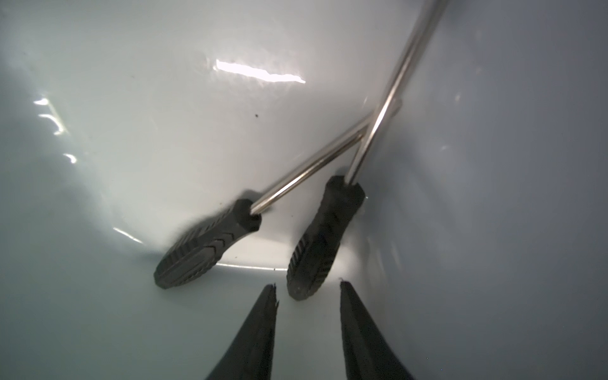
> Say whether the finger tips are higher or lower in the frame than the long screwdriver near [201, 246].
Lower
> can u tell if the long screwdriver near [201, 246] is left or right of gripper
Left
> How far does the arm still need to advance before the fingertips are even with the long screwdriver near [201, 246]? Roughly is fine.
2 cm
